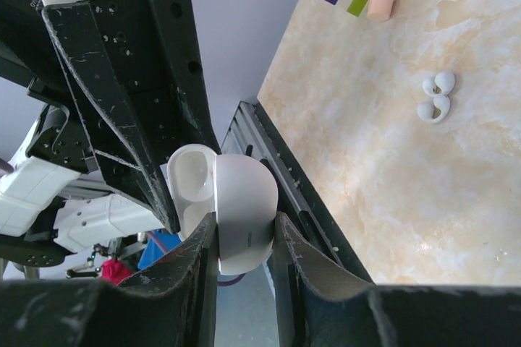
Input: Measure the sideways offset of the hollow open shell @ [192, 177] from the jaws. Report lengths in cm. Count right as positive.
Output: -2.4
